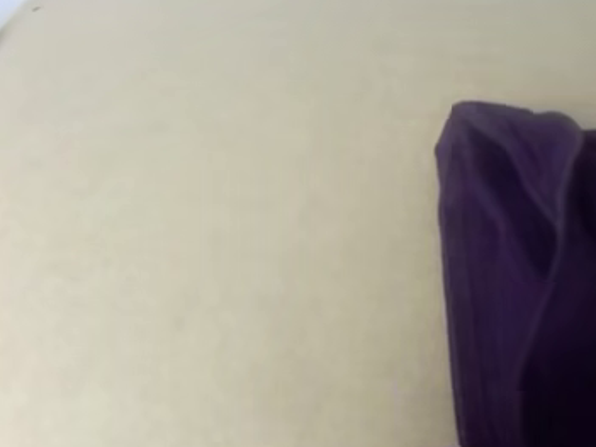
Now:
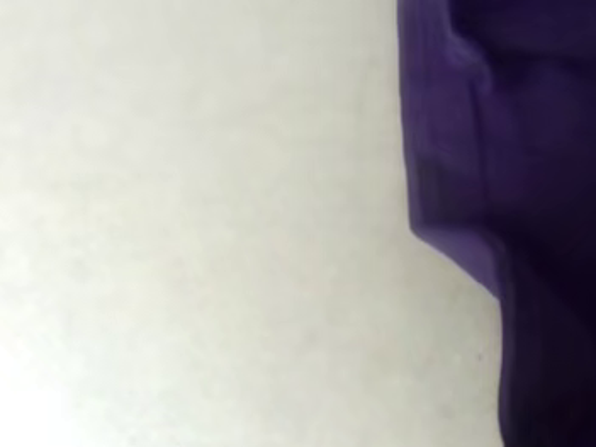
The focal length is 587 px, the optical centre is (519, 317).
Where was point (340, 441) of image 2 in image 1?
out of view
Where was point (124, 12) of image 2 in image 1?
[127, 381]
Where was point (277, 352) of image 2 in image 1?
out of view
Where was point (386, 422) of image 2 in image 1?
out of view
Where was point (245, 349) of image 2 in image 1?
out of view
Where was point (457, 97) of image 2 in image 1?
out of view
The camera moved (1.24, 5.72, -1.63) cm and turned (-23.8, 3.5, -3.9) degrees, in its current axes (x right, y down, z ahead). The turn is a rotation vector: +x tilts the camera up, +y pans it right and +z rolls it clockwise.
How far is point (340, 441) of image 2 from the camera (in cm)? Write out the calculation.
Same point in image 1: out of view, so can't triangulate
Depth ≈ 14.6 cm
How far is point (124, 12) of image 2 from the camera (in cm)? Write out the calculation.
Same point in image 1: (127, 381)
Lens distortion: too large to triangulate
Depth ≈ 14.7 cm
